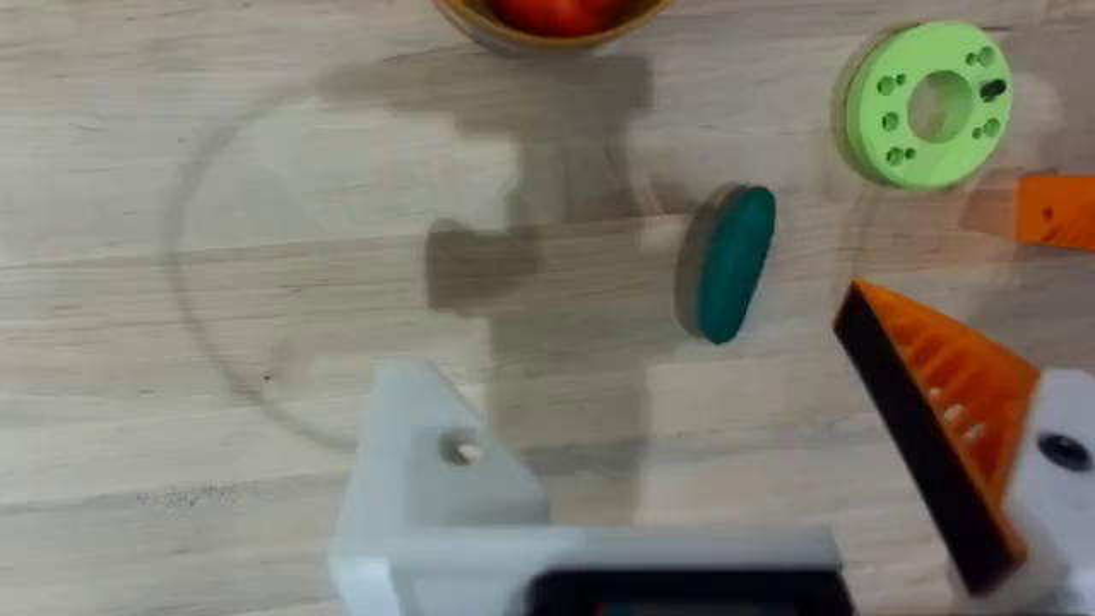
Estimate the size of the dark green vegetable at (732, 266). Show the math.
Actual size ≈ 8.9 cm
Endpoints: (710, 340), (757, 187)
Size in the image = sqrt((757 - 710)^2 + (340 - 187)^2) = 160 px
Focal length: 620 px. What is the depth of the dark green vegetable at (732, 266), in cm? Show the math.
Distance = focal length * actual size / size in the image = 620 * 8.9 / 160 = 34.5 cm
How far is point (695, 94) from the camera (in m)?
0.363
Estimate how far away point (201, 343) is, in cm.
34.8
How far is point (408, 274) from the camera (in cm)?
35.6
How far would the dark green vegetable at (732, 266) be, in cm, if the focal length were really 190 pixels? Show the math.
Distance = focal length * actual size / size in the image = 190 * 8.9 / 160 = 10.6 cm
